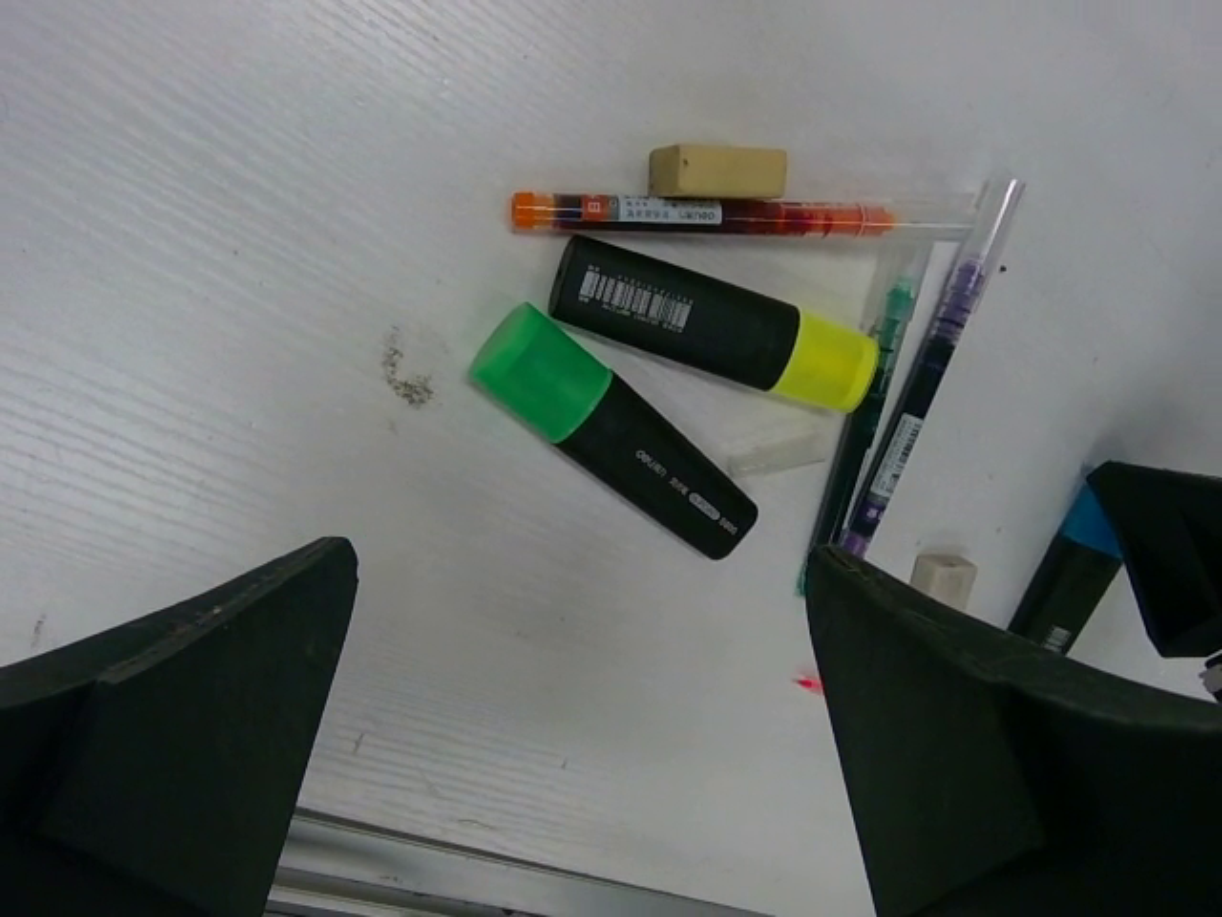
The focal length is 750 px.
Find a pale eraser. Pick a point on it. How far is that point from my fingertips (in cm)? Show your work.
Where the fingertips would meet: pixel (576, 555), depth ≈ 14.9 cm
Pale eraser: pixel (716, 170), depth ≈ 19.6 cm
Forward = object depth - fingertip depth = 19.6 - 14.9 = 4.7 cm
Right of the fingertips ≈ 3.5 cm
Down from the fingertips ≈ -9.6 cm
Distance = √(forward² + right² + down²) = √(4.7² + 3.5² + (-9.6)²) = 11.2 cm
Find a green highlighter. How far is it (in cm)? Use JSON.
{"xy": [611, 432], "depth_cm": 21.4}
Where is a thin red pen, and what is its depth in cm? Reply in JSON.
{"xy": [707, 214], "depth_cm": 20.7}
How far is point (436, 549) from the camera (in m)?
0.225
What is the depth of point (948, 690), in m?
0.087
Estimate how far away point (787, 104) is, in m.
0.217
